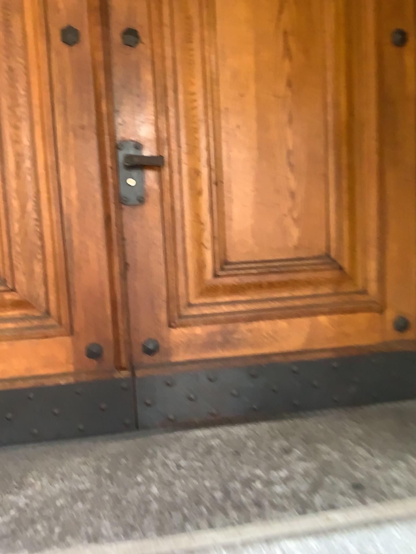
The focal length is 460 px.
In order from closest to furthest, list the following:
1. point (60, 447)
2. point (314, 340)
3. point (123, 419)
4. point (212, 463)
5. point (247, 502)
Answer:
point (247, 502), point (212, 463), point (60, 447), point (123, 419), point (314, 340)

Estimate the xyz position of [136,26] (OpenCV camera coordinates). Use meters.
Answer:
(-0.24, -0.85, 1.59)

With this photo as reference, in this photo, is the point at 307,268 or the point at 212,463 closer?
the point at 212,463

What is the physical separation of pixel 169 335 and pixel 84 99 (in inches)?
35.2

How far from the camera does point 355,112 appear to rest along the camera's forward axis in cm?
174

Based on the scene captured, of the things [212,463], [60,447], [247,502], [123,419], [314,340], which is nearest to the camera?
[247,502]

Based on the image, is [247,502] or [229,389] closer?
[247,502]

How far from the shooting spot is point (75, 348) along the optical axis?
65.7 inches

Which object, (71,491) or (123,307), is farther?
(123,307)

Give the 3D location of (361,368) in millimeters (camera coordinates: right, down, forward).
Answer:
(616, 386, 1829)

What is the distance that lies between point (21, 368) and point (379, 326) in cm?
138

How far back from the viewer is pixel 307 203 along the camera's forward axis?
1.75m

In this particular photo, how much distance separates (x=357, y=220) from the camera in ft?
5.86

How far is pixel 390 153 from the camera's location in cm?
178

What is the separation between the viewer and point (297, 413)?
1783mm

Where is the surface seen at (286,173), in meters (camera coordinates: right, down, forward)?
(0.30, -0.37, 1.72)

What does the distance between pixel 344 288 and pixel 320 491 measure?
2.57ft

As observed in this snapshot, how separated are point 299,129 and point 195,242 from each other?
0.57 meters

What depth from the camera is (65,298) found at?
1645 mm

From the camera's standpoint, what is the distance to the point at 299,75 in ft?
5.53

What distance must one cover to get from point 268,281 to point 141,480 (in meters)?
0.82

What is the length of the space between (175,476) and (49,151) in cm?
115

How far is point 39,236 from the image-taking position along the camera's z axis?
1.60 metres
